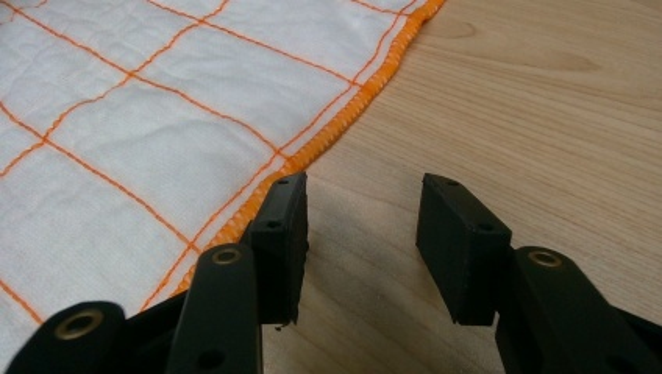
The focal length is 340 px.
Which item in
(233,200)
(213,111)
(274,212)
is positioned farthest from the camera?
(213,111)

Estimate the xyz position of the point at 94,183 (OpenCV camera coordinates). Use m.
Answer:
(-0.090, -0.001, 0.129)

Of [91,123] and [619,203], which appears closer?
[619,203]

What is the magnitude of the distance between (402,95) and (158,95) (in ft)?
0.344

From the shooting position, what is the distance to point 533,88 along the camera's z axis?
13.6 centimetres

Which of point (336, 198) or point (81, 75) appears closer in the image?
point (336, 198)

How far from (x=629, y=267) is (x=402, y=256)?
0.068 metres

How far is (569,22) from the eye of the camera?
6.00 inches

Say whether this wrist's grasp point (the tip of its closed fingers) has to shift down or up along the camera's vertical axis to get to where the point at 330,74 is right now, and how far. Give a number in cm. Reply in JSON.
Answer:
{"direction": "up", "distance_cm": 5.6}

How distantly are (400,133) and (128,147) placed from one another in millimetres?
108

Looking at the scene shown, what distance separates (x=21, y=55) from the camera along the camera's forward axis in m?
0.168

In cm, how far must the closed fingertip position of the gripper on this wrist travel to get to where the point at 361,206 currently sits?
0.5

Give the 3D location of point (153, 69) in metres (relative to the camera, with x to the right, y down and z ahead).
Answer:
(-0.082, -0.054, 0.156)

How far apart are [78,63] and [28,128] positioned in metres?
0.040

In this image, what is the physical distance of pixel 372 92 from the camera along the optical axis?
0.141 metres

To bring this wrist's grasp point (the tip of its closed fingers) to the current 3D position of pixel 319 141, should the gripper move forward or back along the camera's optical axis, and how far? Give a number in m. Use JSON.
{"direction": "forward", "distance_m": 0.018}

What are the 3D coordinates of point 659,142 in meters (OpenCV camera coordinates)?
(0.117, -0.016, 0.121)

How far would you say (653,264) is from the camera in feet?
0.333

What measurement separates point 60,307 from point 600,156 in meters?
0.189

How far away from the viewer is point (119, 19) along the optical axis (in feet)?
0.580

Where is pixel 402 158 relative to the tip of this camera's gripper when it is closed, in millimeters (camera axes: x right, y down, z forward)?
(17, -17, 12)

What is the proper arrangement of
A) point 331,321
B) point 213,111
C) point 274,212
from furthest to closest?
point 213,111
point 331,321
point 274,212

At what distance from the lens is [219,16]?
17.2 cm

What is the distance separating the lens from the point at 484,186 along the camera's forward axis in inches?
4.62

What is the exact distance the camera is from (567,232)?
0.108m

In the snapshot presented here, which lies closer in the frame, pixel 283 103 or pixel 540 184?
pixel 540 184

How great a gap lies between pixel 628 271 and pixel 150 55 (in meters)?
0.205
